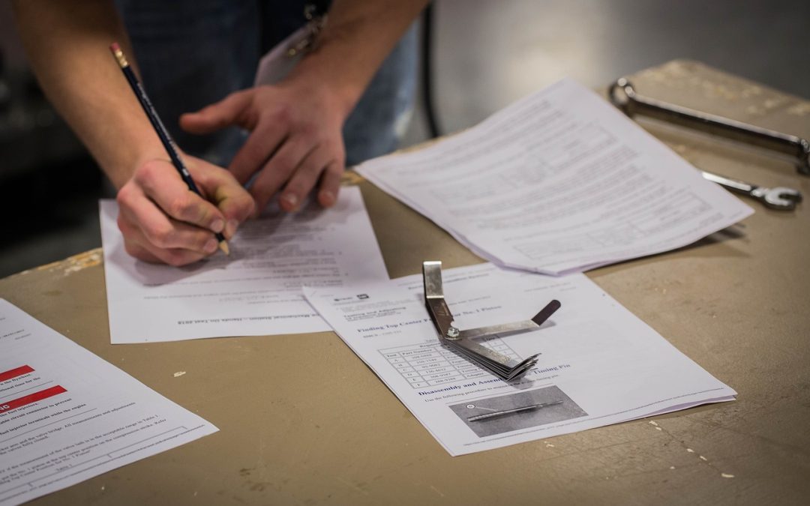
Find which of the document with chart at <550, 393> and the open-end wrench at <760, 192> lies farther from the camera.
The open-end wrench
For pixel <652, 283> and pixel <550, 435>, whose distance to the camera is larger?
Pixel <652, 283>
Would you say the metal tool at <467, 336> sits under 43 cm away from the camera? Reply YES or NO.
NO
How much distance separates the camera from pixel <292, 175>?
112.6 cm
